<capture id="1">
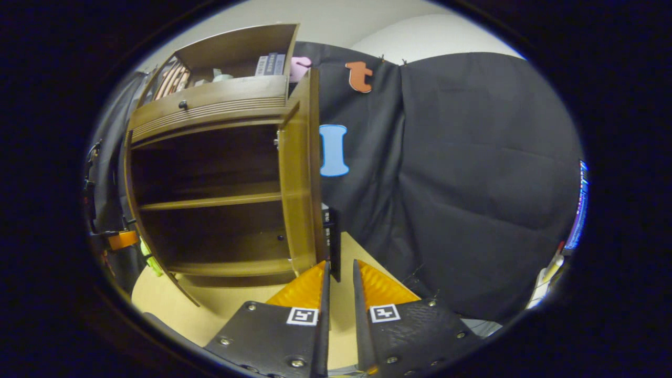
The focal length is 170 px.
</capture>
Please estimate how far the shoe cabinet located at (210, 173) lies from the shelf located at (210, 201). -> 29.3 centimetres.
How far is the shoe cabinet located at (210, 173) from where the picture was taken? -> 55.6 centimetres.
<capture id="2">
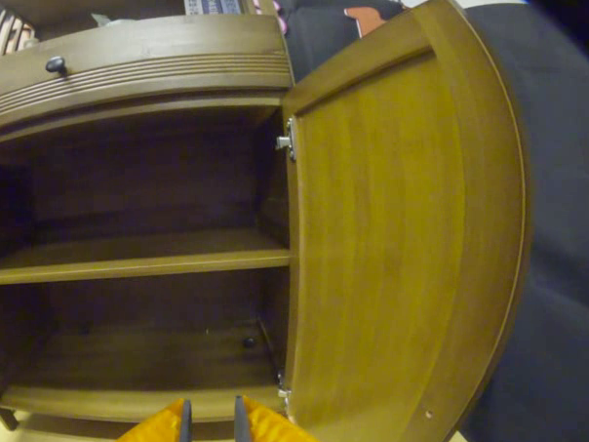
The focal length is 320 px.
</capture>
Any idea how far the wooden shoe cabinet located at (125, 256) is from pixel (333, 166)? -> 31.6 centimetres.
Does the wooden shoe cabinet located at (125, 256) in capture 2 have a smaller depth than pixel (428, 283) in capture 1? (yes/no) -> Yes.
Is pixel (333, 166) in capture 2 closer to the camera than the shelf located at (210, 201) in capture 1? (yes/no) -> Yes.
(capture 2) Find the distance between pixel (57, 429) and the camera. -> 33.9 centimetres.
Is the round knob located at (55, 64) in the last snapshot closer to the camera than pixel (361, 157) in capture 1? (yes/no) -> Yes.
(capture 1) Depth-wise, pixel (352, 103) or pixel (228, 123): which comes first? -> Pixel (228, 123).
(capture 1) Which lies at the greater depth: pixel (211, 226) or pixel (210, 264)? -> Pixel (211, 226).
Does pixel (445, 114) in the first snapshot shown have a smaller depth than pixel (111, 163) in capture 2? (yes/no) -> No.
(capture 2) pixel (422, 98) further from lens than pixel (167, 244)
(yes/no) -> No.
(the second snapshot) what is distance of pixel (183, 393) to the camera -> 44.1 centimetres.
